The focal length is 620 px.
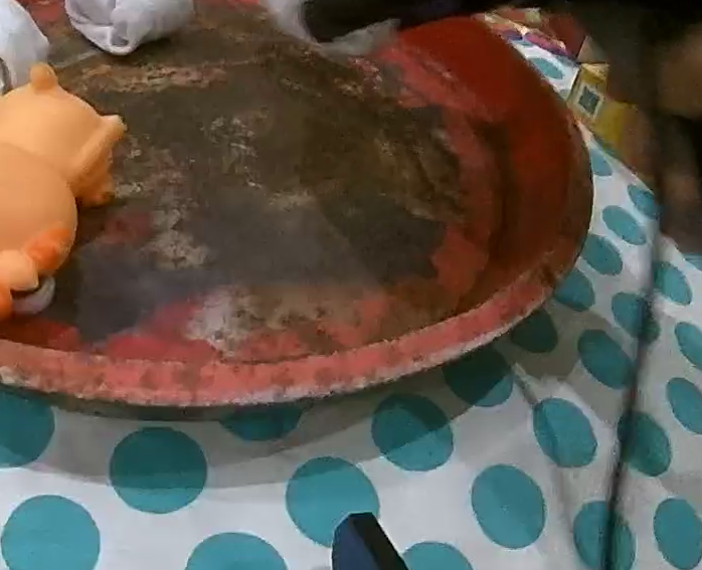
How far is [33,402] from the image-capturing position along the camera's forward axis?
145 millimetres

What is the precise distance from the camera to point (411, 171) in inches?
9.86

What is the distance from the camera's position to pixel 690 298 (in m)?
0.249

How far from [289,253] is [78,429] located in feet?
0.295

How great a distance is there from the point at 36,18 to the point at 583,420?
326 mm

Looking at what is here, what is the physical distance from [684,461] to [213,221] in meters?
0.185

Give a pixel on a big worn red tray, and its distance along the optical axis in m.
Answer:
(524, 282), 0.164 m

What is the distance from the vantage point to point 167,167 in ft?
0.722

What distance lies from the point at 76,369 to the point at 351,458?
7.8 centimetres

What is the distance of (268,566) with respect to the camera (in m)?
0.134

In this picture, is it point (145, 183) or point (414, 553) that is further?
point (145, 183)

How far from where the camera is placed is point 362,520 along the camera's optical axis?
4.25 inches

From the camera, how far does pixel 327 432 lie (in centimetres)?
16.3

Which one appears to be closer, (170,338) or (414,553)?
(414,553)

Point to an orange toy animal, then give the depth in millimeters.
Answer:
(1, 192), 138 millimeters

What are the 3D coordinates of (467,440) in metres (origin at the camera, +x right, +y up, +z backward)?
(0.035, -0.043, -0.173)

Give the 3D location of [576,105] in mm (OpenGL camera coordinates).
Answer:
(133, 101, -325)

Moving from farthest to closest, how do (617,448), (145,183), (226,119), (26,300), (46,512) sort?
(226,119) → (145,183) → (617,448) → (26,300) → (46,512)

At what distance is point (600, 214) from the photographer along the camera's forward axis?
0.883 feet
